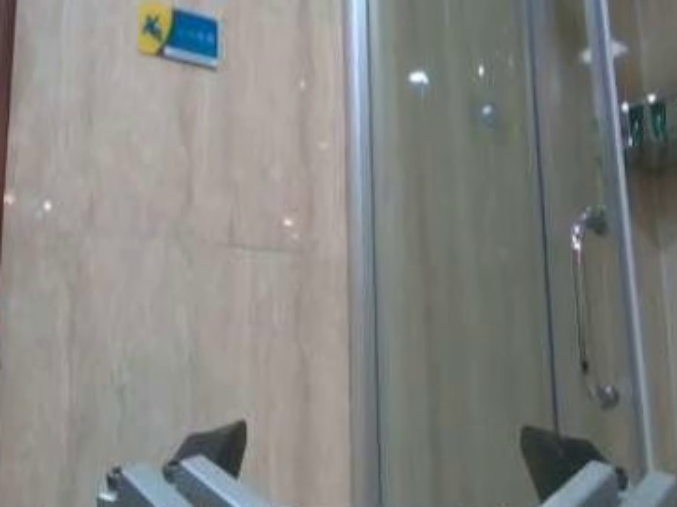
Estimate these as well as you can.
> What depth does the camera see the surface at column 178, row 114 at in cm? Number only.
91.7
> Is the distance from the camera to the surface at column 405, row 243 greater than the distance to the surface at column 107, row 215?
Yes.
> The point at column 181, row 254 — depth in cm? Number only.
89.2
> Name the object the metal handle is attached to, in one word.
Door
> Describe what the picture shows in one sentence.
A robot gripper points toward a beige marble-patterned wall with a blue and yellow sign and a glass shower enclosure with a curved metal handle.
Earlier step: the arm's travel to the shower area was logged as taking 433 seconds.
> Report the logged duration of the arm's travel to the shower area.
433 seconds
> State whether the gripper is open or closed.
It is open.
